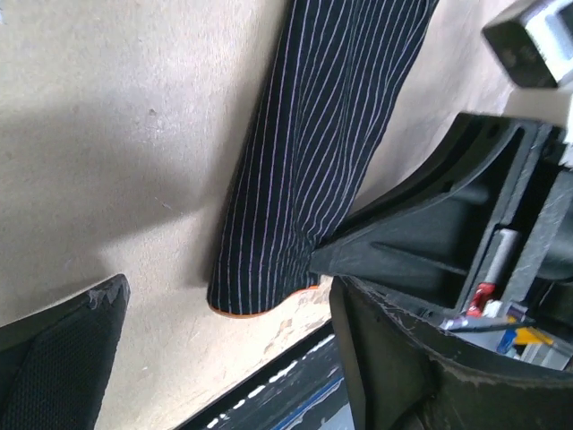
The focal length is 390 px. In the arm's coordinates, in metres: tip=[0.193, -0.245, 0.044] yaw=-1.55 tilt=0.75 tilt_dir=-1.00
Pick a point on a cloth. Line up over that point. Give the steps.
Cloth: at (350, 42)
Where the gripper would land: (187, 244)
Gap right in the picture ≈ 0.083 m
Gap up in the picture ≈ 0.082 m
Picture right, in the arm's axes = (cos(yaw), sin(yaw)) = (cos(-1.55), sin(-1.55)) = (0.021, -1.000)
Picture up, in the arm's axes = (-sin(yaw), cos(yaw)) = (1.000, 0.021)
Move = gap right · picture right + gap up · picture up = 0.083 · (0.021, -1.000) + 0.082 · (1.000, 0.021) = (0.084, -0.081) m
Target = tip + move = (0.193, -0.245) + (0.084, -0.081) = (0.277, -0.326) m
Length of the move = √(0.084² + (-0.081)²) = 0.117 m
Lined up before moving (within 0.02 m)? 0.117 ≥ 0.02, so no
